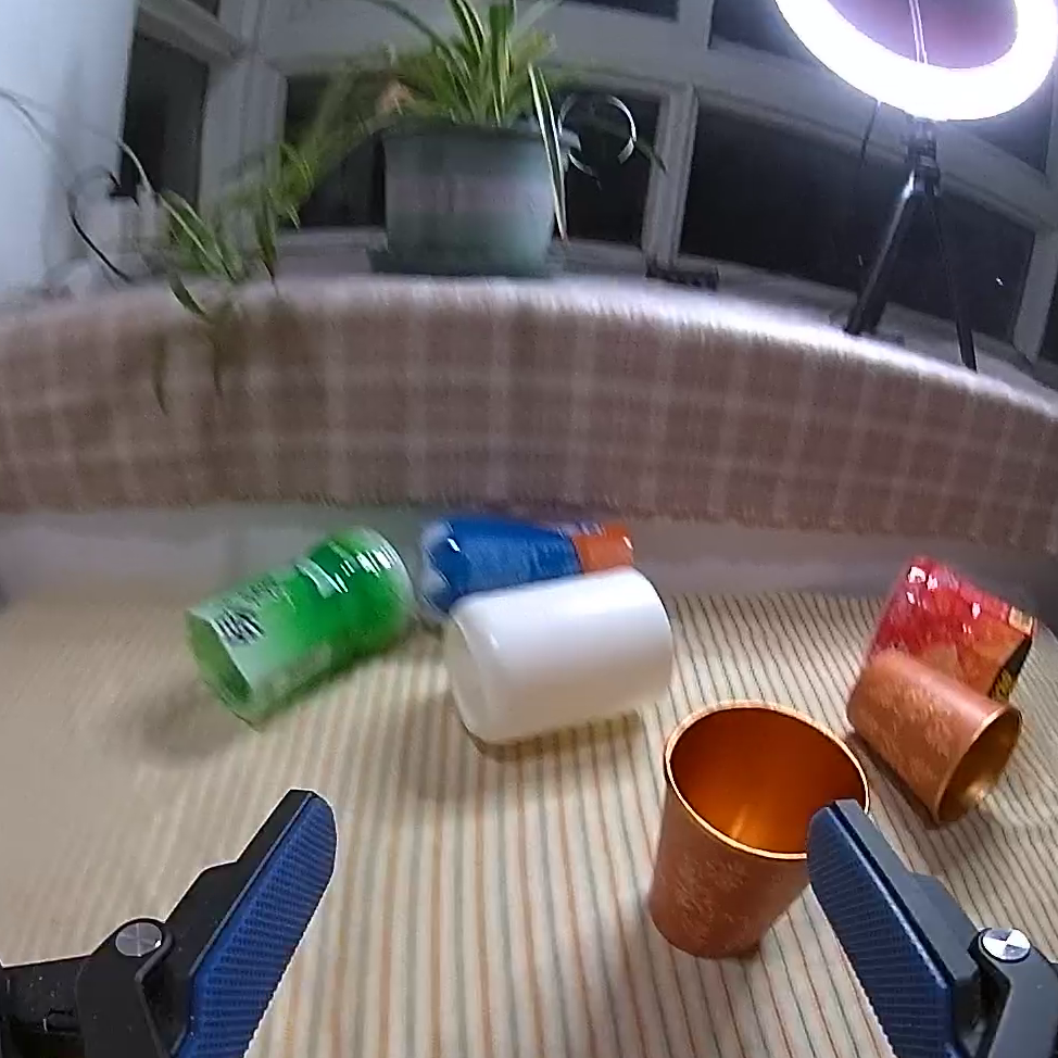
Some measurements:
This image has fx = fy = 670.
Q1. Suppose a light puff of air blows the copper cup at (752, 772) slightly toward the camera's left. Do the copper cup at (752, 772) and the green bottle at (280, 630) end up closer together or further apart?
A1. closer together

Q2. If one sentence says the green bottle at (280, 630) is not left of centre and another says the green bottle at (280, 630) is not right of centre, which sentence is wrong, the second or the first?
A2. the first

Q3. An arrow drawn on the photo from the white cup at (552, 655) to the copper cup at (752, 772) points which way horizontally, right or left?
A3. right

